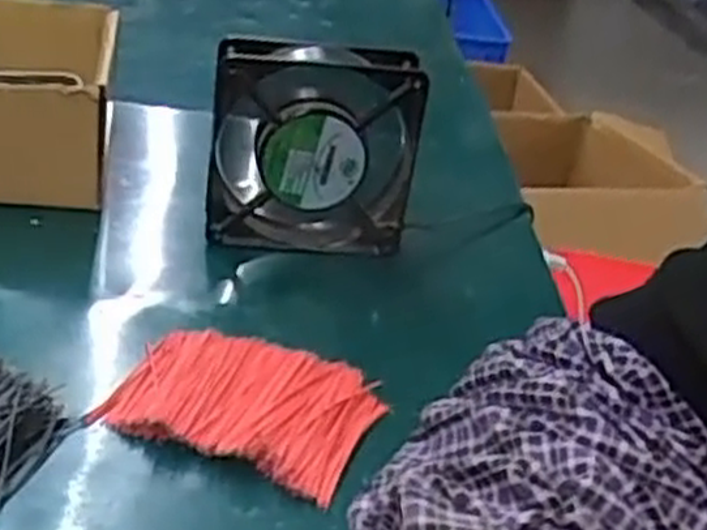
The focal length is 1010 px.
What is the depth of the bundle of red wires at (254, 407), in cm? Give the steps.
Endpoints: (86, 420), (387, 407)
Physical size ≈ 14.1 cm
Size in the image = √((387 - 86)² + (420 - 407)²) = 301 px
Distance = focal length × physical size / size in the image = 1010 × 14.1 / 301 = 47.3 cm
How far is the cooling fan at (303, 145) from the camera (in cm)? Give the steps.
Endpoints: (211, 145), (419, 145)
Physical size ≈ 12.4 cm
Size in the image = 419 - 211 = 208 px
Distance = focal length × physical size / size in the image = 1010 × 12.4 / 208 = 60.2 cm
